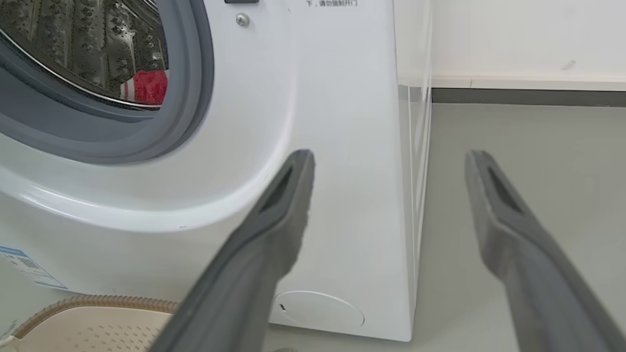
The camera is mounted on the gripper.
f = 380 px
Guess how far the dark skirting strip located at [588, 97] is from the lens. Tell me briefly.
Roughly 768 mm from the viewpoint.
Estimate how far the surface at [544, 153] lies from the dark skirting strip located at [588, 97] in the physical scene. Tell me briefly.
Estimated: 208 mm.
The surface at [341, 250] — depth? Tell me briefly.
Around 388 mm.
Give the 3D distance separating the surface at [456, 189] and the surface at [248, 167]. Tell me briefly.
About 482 mm.
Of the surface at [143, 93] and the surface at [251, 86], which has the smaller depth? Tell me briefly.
the surface at [251, 86]
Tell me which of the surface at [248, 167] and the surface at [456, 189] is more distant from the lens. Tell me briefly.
The surface at [456, 189] sits farther back.
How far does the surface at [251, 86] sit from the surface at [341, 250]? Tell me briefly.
The distance is about 184 mm.
